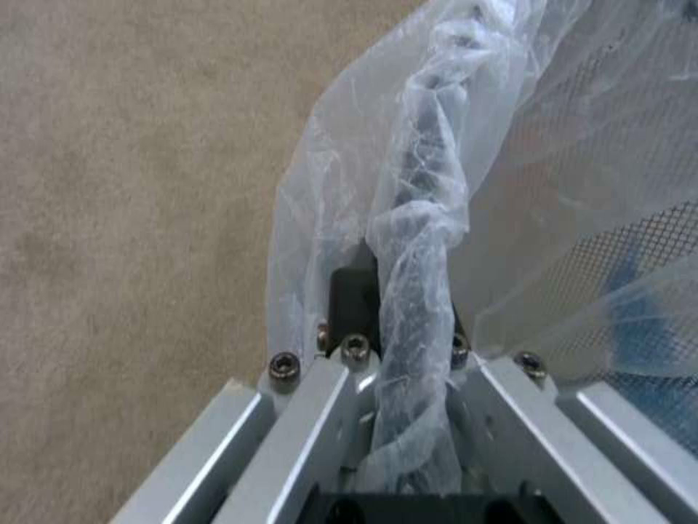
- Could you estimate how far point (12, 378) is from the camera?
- 354 millimeters from the camera.
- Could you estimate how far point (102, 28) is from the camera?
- 544 millimeters from the camera.
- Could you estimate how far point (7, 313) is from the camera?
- 376 millimeters from the camera.
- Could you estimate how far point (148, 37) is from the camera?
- 549 millimeters from the camera.
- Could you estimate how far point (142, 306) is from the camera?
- 397 millimeters from the camera.
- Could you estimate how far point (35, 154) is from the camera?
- 450 millimeters from the camera.
